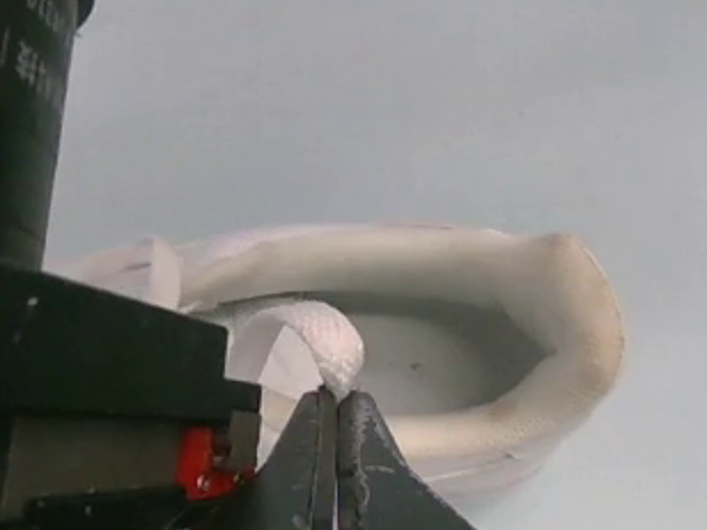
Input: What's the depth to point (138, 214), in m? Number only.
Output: 0.34
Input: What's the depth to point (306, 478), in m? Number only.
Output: 0.10
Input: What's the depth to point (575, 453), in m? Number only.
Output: 0.32
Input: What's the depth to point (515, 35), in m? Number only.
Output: 0.38
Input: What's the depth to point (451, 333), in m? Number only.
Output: 0.29
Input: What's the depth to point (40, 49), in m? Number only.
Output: 0.08
